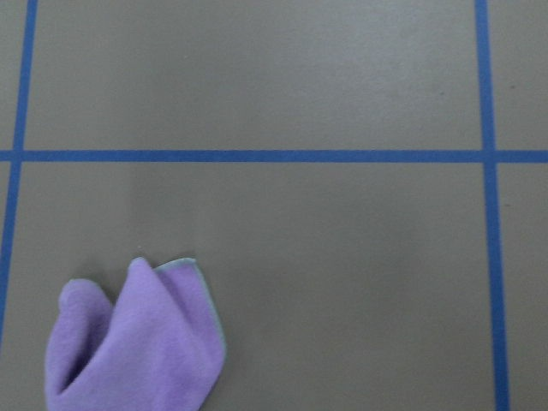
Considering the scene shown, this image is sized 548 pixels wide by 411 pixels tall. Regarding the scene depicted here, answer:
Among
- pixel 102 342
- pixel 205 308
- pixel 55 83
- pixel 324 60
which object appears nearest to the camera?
pixel 102 342

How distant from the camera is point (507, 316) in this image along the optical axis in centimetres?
29.0

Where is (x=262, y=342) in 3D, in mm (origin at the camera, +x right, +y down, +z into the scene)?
(-10, 106, 305)

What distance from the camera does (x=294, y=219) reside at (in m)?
0.32

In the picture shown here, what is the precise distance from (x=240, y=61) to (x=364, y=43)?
0.10 metres

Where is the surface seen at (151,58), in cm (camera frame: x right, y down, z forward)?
(-10.7, -12.7, 34.5)

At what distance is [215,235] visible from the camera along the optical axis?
32.0 centimetres

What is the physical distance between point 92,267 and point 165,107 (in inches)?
5.79

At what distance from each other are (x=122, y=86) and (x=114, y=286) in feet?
0.56

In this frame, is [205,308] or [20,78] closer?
[205,308]

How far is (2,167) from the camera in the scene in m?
0.34

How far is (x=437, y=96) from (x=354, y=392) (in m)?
0.24

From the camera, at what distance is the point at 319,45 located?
332 mm

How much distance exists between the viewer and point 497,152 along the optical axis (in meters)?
0.31

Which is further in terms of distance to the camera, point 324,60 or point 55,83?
point 55,83

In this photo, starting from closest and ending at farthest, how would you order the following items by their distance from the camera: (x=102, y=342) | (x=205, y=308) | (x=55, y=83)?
(x=102, y=342)
(x=205, y=308)
(x=55, y=83)

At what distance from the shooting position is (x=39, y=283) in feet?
1.08

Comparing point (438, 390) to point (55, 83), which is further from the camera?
point (55, 83)

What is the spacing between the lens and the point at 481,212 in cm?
30.2

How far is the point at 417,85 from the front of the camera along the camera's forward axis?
0.32 meters

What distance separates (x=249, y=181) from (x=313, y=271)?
0.09 meters

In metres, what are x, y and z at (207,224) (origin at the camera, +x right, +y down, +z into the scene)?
(-0.055, 0.017, 0.322)

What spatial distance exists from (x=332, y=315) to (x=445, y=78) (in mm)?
209
